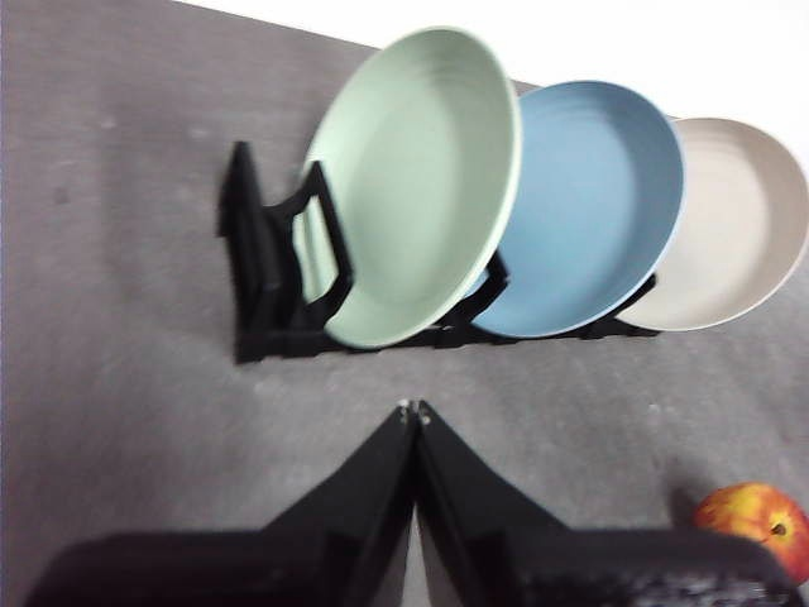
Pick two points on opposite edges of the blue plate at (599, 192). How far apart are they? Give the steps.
True size: about 18.3 cm
Opposite edges: (563, 331), (614, 85)
Apparent size = sqrt((614 - 563)^2 + (331 - 85)^2) = 251 px
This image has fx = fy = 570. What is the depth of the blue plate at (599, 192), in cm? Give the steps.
Distance = focal length * true size / apparent size = 570 * 18.3 / 251 = 41.6 cm
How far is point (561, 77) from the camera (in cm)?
79.2
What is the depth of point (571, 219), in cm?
43.0
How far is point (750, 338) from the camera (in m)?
0.624
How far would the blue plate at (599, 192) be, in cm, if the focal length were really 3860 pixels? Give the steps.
Distance = focal length * true size / apparent size = 3860 * 18.3 / 251 = 281.4 cm
